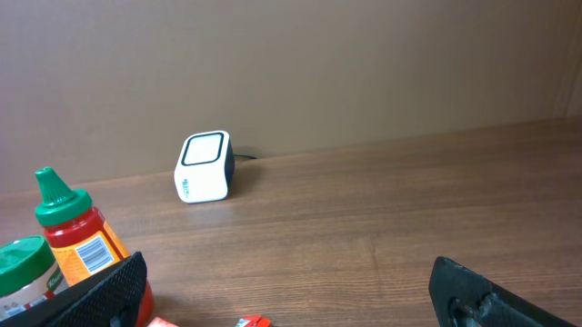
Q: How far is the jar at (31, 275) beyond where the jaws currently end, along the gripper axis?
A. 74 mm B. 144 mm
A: B. 144 mm
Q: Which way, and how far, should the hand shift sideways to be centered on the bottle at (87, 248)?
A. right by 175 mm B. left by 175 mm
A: B. left by 175 mm
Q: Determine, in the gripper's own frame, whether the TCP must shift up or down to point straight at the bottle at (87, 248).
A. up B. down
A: B. down
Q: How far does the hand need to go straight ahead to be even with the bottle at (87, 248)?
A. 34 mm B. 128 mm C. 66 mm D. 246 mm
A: B. 128 mm
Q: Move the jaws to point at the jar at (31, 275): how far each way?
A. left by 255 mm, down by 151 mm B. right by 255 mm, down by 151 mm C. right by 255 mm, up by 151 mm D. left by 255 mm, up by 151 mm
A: A. left by 255 mm, down by 151 mm
